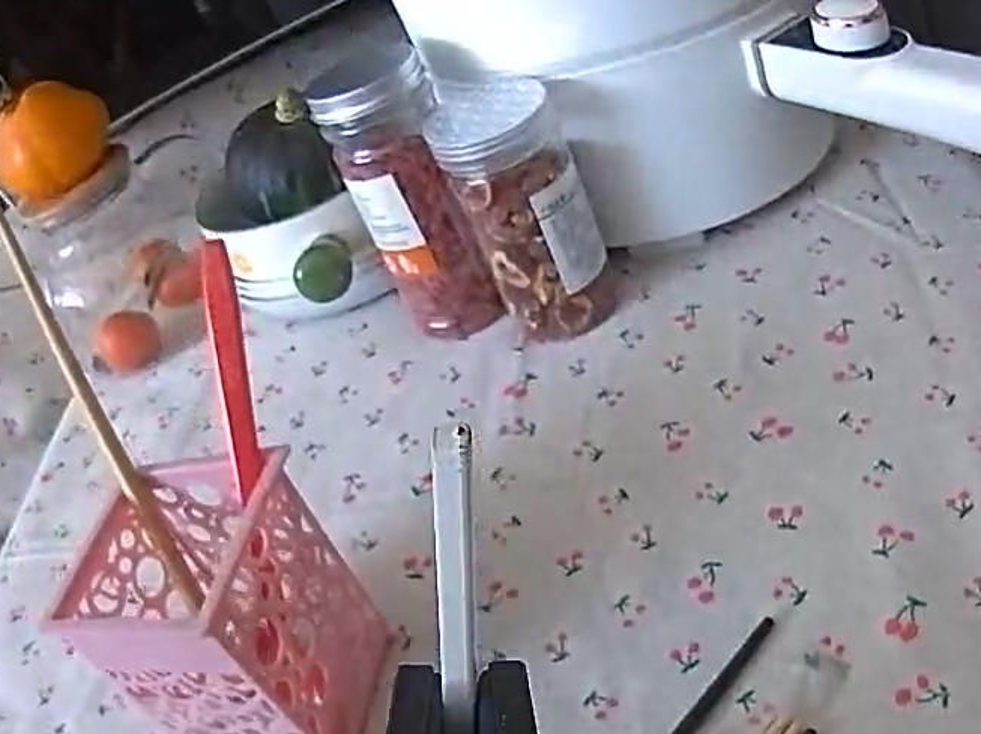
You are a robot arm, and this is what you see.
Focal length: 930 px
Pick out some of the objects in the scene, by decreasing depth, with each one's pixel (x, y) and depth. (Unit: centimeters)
1. glass jar: [116, 255]; 56.5 cm
2. dark green pumpkin: [278, 164]; 50.8 cm
3. glass jar: [373, 105]; 39.9 cm
4. glass jar: [507, 158]; 38.5 cm
5. red chopstick: [221, 302]; 29.1 cm

